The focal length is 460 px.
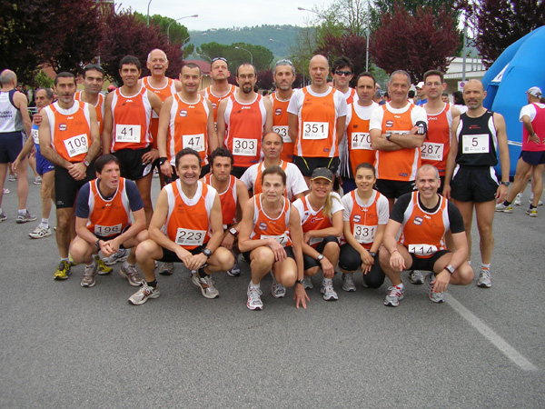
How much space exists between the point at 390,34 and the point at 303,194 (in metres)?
24.5

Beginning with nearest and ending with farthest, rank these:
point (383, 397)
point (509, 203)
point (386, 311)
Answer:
1. point (383, 397)
2. point (386, 311)
3. point (509, 203)

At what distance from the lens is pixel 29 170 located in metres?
13.2

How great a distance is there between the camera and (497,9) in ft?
55.3

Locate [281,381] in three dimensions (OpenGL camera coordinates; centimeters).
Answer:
(6, -118, -306)

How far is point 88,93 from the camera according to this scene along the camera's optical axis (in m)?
5.50

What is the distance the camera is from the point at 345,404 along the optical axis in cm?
281

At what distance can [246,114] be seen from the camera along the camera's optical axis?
546cm

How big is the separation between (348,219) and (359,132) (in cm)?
124

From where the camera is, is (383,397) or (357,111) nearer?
(383,397)

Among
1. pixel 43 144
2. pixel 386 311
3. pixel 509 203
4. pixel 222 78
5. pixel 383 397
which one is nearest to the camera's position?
pixel 383 397

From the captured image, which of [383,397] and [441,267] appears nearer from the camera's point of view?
[383,397]

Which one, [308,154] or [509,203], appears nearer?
[308,154]

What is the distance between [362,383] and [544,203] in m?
7.55

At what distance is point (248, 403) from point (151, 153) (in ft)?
11.6

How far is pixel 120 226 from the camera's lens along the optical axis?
482 cm

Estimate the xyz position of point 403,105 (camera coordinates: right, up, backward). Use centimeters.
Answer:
(146, 110, -509)

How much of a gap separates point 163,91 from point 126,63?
2.29ft

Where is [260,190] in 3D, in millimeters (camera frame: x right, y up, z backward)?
(-135, 155, -5035)

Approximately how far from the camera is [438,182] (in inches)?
171

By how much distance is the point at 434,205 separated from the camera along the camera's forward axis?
4.40m

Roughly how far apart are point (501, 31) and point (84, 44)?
16.3 meters

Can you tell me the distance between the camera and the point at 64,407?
2.78 m
